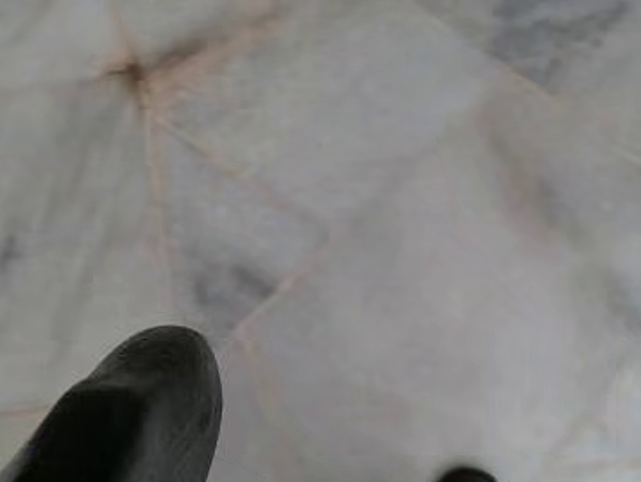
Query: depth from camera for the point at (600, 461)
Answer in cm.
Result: roughly 61.5 centimeters
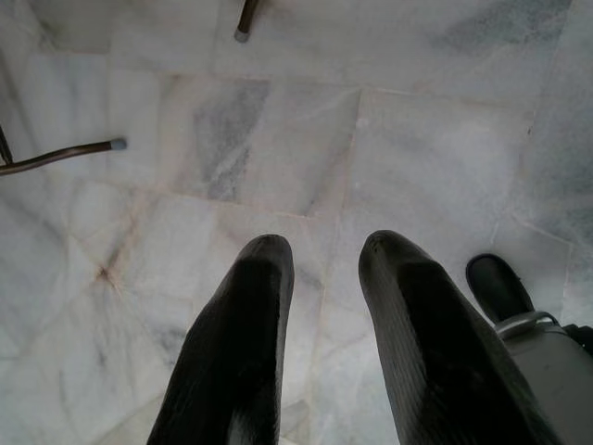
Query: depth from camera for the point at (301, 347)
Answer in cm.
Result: roughly 74.6 centimeters
